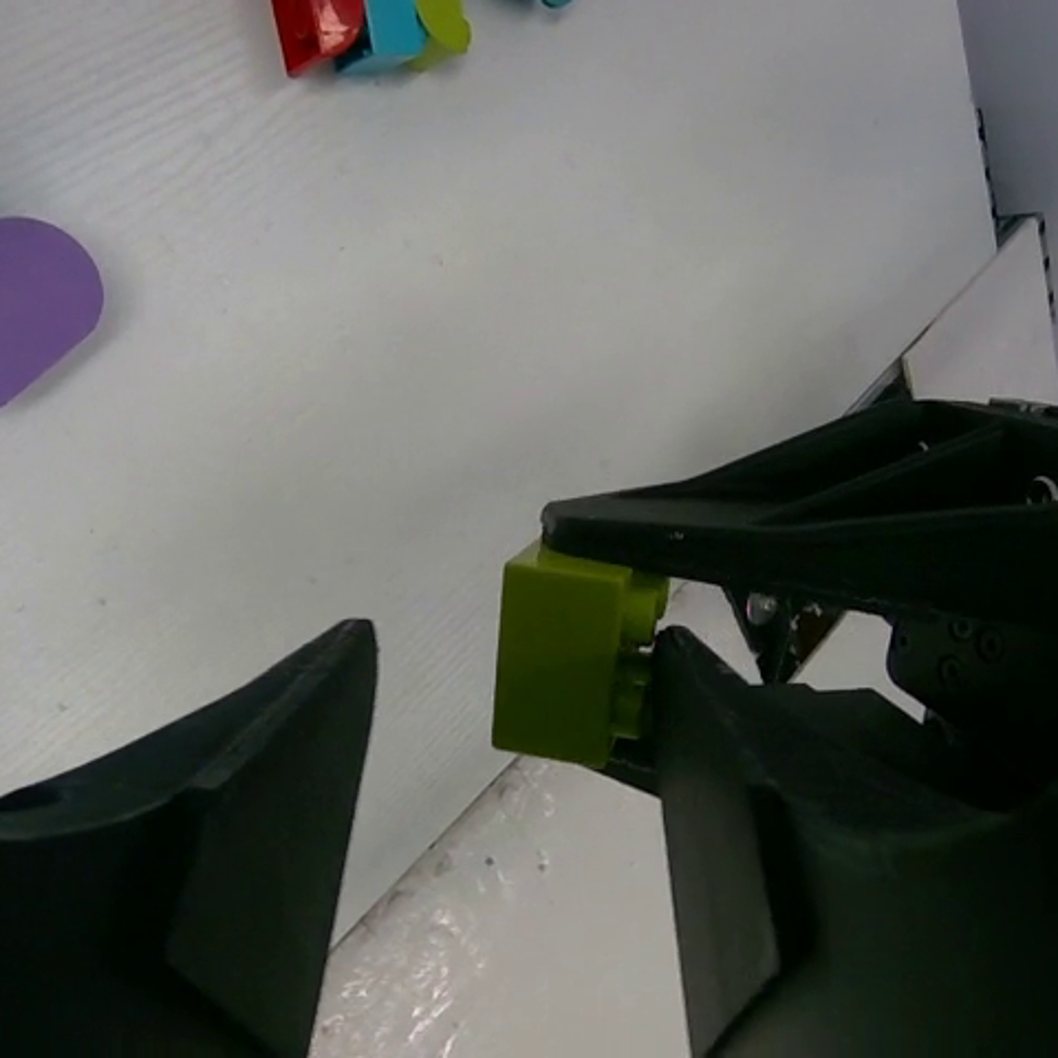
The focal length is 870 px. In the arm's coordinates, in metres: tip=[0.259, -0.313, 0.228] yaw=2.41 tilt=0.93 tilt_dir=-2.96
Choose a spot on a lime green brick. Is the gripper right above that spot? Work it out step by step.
Lime green brick: at (580, 618)
Spot straight below the gripper: (507, 641)
Error right in the picture ~ 0.000 m
Error up in the picture ~ 0.008 m
Picture right, in the arm's axes = (cos(yaw), sin(yaw)) = (cos(2.41), sin(2.41)) = (-0.744, 0.668)
Picture up, in the arm's axes = (-sin(yaw), cos(yaw)) = (-0.668, -0.744)
Move = error right * picture right + error up * picture up = 0.000 * (-0.744, 0.668) + 0.008 * (-0.668, -0.744) = (-0.005, -0.006) m
New position = tip + move = (0.259, -0.313) + (-0.005, -0.006) = (0.254, -0.319) m
Length of the move = sqrt((-0.005)**2 + (-0.006)**2) = 0.008 m
Lined up (within 0.02 m)? 0.008 < 0.02, so yes
